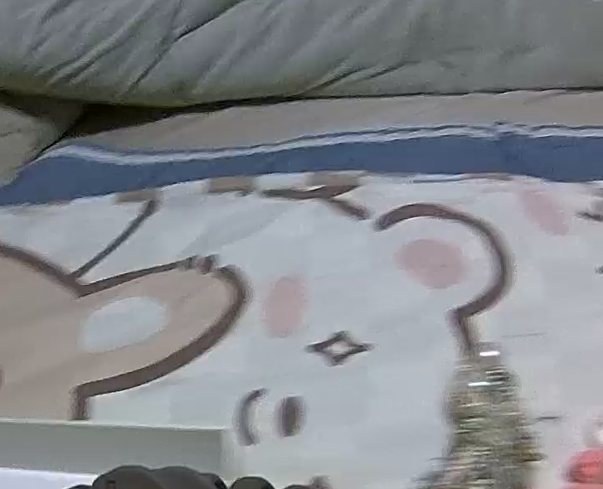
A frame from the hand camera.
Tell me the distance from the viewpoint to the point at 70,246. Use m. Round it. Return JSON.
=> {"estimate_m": 0.48}
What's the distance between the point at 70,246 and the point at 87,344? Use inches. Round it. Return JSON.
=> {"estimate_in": 4}
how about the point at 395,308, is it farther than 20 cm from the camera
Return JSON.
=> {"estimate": true}
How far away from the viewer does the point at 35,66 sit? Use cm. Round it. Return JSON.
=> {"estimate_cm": 57}
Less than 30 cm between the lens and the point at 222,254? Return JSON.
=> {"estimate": false}
